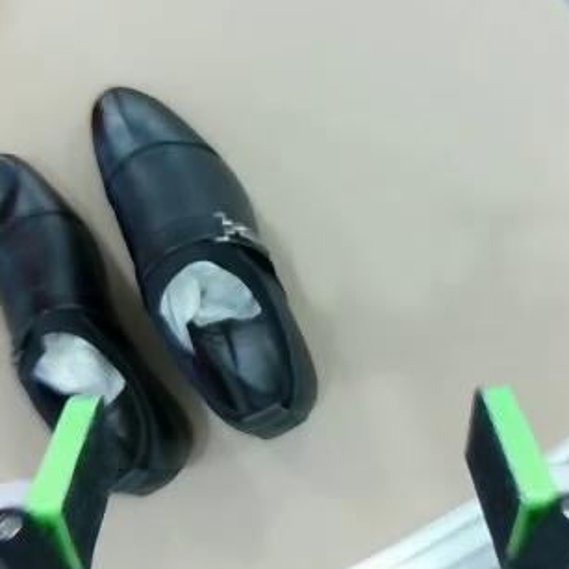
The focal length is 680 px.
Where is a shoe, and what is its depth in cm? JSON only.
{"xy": [214, 295], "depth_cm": 41.6}
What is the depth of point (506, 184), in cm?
47.8
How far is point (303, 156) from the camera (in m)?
0.495
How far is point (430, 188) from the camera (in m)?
0.483
